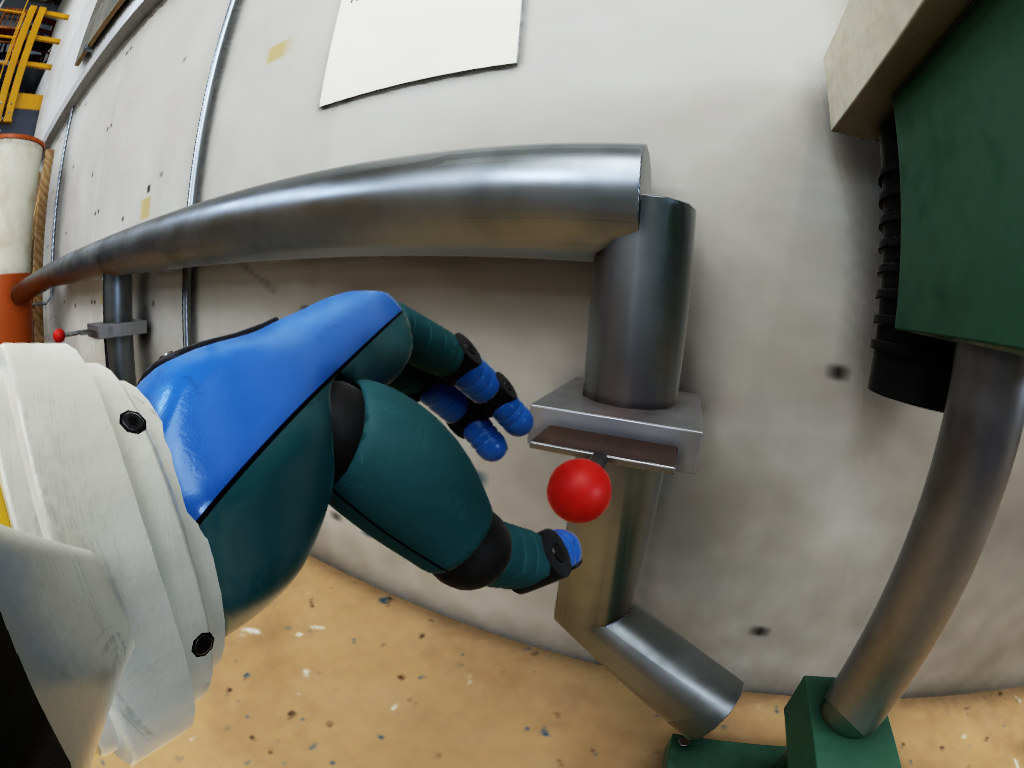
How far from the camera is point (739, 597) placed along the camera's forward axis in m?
0.407

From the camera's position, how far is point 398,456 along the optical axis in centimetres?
8.3

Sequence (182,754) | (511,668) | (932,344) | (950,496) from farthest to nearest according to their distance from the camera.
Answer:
(511,668)
(182,754)
(932,344)
(950,496)

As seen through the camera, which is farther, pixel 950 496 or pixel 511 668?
pixel 511 668

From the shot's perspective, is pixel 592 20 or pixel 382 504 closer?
pixel 382 504

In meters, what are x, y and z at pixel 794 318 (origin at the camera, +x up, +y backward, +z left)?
(0.060, -0.350, -0.259)

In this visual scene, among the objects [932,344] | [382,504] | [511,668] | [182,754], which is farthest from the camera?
[511,668]

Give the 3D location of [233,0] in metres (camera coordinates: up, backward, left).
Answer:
(0.784, -0.542, 0.570)

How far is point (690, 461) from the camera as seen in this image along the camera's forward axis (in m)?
0.274

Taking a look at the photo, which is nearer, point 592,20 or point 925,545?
point 925,545

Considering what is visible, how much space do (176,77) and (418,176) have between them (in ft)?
3.196

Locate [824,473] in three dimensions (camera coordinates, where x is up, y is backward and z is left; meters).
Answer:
(-0.088, -0.357, -0.306)

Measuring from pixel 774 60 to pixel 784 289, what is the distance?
9.29 inches

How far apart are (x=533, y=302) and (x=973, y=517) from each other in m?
0.416

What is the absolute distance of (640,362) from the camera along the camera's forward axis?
309mm

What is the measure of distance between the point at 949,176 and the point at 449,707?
62.4 centimetres

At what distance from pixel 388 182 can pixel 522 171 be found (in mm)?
124

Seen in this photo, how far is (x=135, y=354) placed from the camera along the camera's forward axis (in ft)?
2.820

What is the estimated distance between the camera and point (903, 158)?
0.189 m

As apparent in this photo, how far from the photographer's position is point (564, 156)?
29.8cm

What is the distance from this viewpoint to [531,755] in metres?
0.347

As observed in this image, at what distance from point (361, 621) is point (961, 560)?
645 millimetres

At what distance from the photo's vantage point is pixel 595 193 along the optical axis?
288 mm
